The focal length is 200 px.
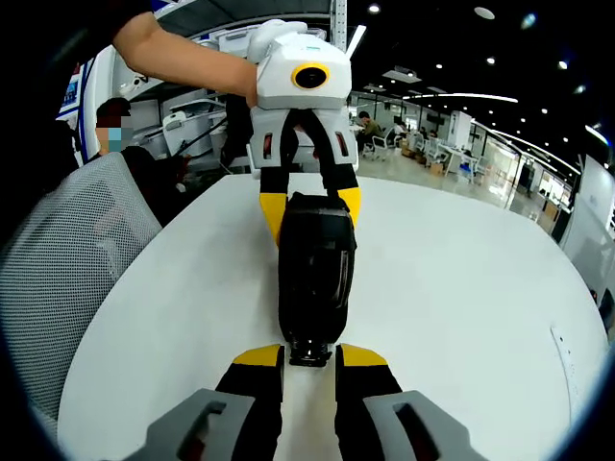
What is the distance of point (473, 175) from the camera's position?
330.0 cm

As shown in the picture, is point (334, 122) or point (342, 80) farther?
point (334, 122)

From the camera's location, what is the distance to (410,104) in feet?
13.757

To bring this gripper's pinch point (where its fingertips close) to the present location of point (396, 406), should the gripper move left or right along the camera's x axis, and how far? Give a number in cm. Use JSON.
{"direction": "right", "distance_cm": 2.3}

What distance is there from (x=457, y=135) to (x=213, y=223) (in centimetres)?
588.9

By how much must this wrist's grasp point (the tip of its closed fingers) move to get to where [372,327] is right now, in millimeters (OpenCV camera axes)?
(45, 3, 22)

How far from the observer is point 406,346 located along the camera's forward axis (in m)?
0.130

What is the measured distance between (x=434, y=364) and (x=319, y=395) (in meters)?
0.089

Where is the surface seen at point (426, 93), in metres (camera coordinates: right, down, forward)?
(3.160, -4.152, 3.698)

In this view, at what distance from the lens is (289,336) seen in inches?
4.93

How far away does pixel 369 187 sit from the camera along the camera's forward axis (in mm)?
416

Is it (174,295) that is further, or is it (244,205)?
(244,205)

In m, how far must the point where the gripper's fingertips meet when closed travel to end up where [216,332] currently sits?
0.078

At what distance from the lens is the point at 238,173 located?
96.5 centimetres

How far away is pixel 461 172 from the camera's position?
347.6 centimetres

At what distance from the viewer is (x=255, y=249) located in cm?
22.9

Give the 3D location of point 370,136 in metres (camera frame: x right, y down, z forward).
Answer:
(1.320, -2.391, 3.874)

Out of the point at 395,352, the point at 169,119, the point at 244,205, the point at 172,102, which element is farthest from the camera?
the point at 172,102

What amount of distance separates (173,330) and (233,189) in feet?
1.039

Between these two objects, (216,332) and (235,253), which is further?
(235,253)

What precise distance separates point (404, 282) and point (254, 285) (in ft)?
0.480

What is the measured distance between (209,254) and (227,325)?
10.4 centimetres

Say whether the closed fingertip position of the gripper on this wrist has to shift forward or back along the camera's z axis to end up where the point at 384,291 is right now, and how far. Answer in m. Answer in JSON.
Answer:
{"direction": "forward", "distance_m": 0.052}

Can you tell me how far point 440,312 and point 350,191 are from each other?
13.8cm

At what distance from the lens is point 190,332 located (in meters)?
0.133

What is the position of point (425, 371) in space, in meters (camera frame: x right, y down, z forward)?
(0.084, 0.092, 0.111)

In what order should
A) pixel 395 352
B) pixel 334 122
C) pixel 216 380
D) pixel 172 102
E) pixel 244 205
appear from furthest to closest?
pixel 172 102
pixel 244 205
pixel 334 122
pixel 395 352
pixel 216 380
